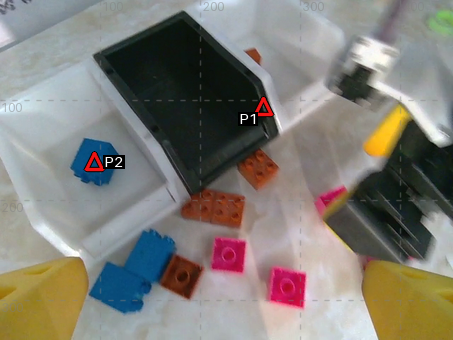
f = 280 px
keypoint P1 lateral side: right
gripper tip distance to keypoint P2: 25 cm
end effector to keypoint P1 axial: 22 cm
